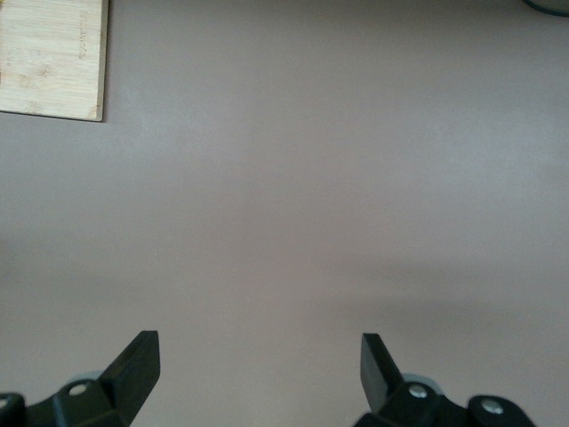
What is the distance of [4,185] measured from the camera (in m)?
0.546

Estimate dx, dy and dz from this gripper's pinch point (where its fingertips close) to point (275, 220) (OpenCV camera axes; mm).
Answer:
(-8, -51, 388)

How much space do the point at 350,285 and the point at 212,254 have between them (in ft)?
0.753

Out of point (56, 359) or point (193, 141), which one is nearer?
point (193, 141)

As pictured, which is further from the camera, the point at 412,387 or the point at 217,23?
the point at 217,23

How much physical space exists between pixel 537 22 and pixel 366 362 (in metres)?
0.621

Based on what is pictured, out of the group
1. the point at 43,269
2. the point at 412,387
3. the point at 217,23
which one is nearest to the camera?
the point at 412,387

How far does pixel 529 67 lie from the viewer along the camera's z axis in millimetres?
523

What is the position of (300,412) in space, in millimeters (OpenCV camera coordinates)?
(23, 338, 586)

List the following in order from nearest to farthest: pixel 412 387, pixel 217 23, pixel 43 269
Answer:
pixel 412 387 → pixel 217 23 → pixel 43 269

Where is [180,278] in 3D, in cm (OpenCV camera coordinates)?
(-17.5, 10.5, 56.3)

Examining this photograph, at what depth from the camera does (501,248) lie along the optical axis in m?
0.555

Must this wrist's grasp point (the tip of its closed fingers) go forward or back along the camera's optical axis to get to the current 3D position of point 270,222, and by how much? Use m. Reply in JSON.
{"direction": "forward", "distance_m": 0.388}

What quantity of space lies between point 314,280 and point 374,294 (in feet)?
0.335

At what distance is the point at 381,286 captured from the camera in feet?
1.843

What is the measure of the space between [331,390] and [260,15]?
61.5 cm

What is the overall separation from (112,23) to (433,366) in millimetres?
753

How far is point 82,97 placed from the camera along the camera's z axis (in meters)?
0.522

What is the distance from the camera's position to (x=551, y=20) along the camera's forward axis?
51.6 cm

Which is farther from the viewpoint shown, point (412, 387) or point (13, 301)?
point (13, 301)

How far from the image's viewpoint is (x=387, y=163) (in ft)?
1.774

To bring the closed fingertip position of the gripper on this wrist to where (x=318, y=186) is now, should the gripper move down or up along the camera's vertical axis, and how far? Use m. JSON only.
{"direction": "up", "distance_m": 0.105}

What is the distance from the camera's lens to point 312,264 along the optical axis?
559mm

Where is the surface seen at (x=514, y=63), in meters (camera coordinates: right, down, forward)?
(0.349, -0.232, 0.523)

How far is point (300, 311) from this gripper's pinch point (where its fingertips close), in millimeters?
417

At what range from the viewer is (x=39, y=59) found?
0.515m

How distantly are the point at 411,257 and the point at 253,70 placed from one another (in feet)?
1.266
